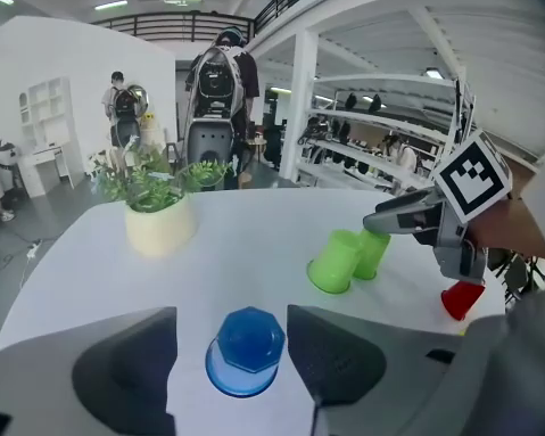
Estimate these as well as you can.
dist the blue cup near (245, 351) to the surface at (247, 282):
164 mm
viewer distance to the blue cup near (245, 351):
74 mm
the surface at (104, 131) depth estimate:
1874 mm
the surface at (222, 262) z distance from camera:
259 mm
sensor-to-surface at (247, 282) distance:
234 mm
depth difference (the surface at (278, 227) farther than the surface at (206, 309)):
190 mm
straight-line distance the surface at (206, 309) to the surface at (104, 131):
3560 mm
